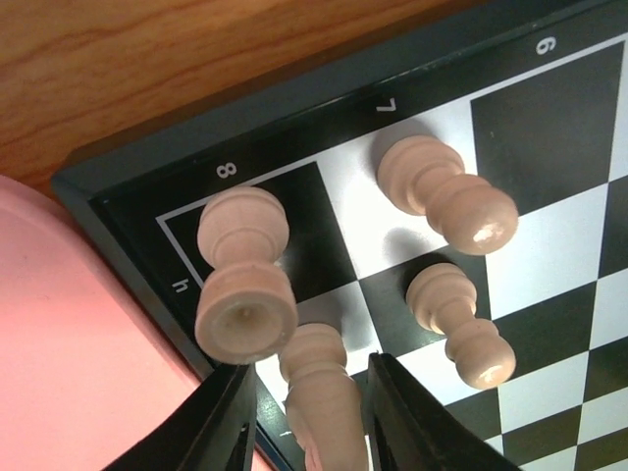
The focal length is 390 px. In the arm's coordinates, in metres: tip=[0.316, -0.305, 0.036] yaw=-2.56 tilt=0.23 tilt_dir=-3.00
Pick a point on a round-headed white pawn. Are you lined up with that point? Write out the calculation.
Round-headed white pawn: pixel (324, 416)
Where the gripper would land: (313, 375)
Error right in the picture ≈ -0.001 m
Error up in the picture ≈ 0.006 m (as if seen from straight overhead; perspective puts the point's pixel below the landing spot)
Picture right, in the arm's axes = (cos(yaw), sin(yaw)) = (cos(-2.56), sin(-2.56)) = (-0.836, -0.549)
Picture up, in the arm's axes = (-sin(yaw), cos(yaw)) = (0.549, -0.836)
Move = error right × picture right + error up × picture up = -0.001 × (-0.836, -0.549) + 0.006 × (0.549, -0.836) = (0.004, -0.004) m
Target = tip + move = (0.316, -0.305) + (0.004, -0.004) = (0.320, -0.309) m
Length of the move = √(0.004² + (-0.004)²) = 0.006 m
Lined up (within 0.02 m)? 0.006 < 0.02, so yes
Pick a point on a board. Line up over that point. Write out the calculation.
Board: pixel (531, 105)
Where the gripper would land: (313, 375)
Error right in the picture ≈ 0.046 m
Error up in the picture ≈ 0.062 m
Picture right, in the arm's axes = (cos(yaw), sin(yaw)) = (cos(-2.56), sin(-2.56)) = (-0.836, -0.549)
Picture up, in the arm's axes = (-sin(yaw), cos(yaw)) = (0.549, -0.836)
Move = error right × picture right + error up × picture up = 0.046 × (-0.836, -0.549) + 0.062 × (0.549, -0.836) = (-0.004, -0.077) m
Target = tip + move = (0.316, -0.305) + (-0.004, -0.077) = (0.312, -0.382) m
Length of the move = √((-0.004)² + (-0.077)²) = 0.077 m
Lined up already (within 0.02 m)? 0.077 ≥ 0.02, so no
